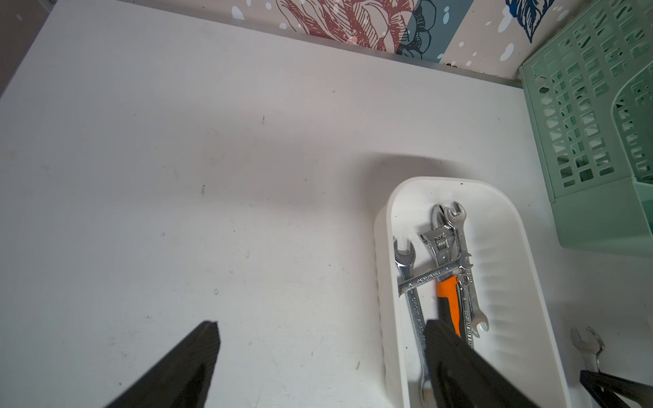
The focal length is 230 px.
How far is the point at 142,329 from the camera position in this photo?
22.7cm

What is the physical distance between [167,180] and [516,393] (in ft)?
1.076

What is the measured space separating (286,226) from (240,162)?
0.325 feet

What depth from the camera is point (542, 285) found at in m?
0.316

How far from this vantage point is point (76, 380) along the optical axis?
0.208 metres

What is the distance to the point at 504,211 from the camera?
26.6cm

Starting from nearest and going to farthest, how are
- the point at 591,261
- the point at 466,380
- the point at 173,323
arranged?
1. the point at 466,380
2. the point at 173,323
3. the point at 591,261

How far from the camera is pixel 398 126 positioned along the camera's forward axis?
0.357 m

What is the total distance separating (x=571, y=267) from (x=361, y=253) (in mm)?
320

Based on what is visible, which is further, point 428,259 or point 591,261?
point 591,261

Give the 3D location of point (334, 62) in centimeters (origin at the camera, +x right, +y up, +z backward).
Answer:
(1.8, 21.1, -37.4)

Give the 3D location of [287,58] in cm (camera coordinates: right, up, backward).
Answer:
(-5.5, 20.8, -36.0)

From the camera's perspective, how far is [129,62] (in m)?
0.314

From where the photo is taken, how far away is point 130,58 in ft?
1.036

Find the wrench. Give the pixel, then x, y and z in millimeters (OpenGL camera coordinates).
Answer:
(587,344), at (349, -179, -300)

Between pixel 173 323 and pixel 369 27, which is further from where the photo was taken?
pixel 369 27

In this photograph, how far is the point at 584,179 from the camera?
325 millimetres

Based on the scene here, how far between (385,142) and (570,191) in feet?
0.920
